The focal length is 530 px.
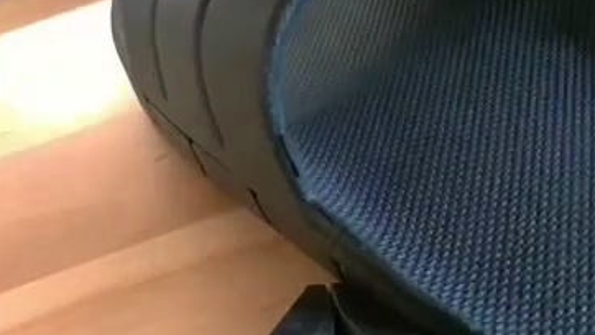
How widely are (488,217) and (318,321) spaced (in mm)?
35

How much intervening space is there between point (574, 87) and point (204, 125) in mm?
76

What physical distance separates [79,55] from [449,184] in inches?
4.78

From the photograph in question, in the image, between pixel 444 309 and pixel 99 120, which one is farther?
pixel 99 120

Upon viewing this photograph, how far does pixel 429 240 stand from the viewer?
89 mm

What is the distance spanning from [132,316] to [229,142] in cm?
4.1

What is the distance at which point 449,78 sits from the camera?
0.114 meters

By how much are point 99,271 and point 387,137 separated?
2.66 inches

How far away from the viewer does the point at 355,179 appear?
3.80 inches

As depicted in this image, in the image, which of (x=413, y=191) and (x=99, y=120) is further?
(x=99, y=120)

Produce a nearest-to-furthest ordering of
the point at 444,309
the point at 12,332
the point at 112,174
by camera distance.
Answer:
the point at 444,309 → the point at 12,332 → the point at 112,174

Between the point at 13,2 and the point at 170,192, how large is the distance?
11.5cm

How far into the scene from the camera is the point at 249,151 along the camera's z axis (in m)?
0.099

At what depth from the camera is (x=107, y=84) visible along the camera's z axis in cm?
15.3

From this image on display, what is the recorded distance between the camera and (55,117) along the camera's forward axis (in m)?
0.148

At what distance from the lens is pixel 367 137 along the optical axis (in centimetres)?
10.4

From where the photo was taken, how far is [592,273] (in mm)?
87

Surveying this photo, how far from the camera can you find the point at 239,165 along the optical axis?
4.11 inches

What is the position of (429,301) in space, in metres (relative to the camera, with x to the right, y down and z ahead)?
(0.020, 0.021, 0.082)

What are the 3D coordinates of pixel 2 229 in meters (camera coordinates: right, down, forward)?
(-0.072, 0.015, 0.124)

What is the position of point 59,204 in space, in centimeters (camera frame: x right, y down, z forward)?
(-5.9, 0.9, 12.7)

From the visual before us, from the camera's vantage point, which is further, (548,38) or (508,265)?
(548,38)

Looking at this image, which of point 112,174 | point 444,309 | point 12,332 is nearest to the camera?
point 444,309
